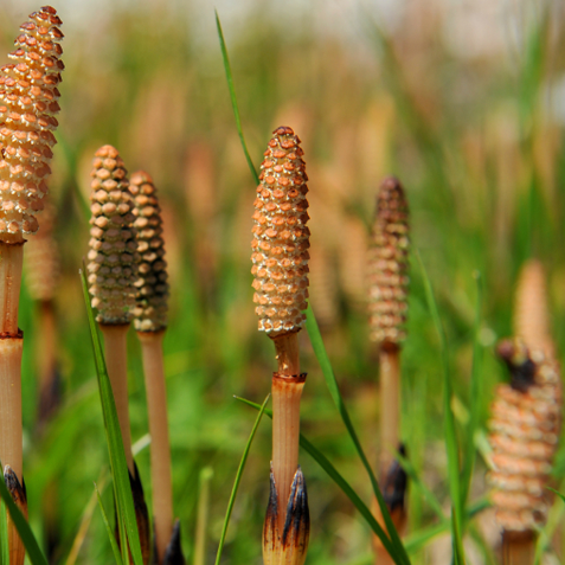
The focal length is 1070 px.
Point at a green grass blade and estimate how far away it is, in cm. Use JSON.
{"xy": [473, 400], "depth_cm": 19.7}
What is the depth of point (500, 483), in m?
0.189
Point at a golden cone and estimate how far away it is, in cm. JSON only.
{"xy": [23, 129], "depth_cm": 15.0}
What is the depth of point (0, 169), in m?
0.150
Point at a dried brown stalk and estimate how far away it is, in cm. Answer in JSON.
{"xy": [152, 352], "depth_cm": 18.2}
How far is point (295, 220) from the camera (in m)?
0.152
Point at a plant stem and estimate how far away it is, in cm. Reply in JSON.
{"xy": [159, 437], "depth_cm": 18.2}
